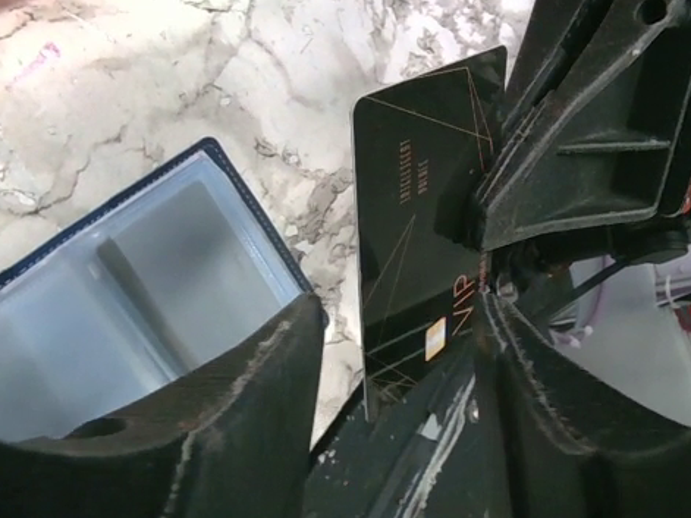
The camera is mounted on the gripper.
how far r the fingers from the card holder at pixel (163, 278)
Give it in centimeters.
12.5 centimeters
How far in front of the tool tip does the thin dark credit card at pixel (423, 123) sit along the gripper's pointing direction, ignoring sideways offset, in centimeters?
2.4 centimeters
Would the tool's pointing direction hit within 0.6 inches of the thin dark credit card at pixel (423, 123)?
no
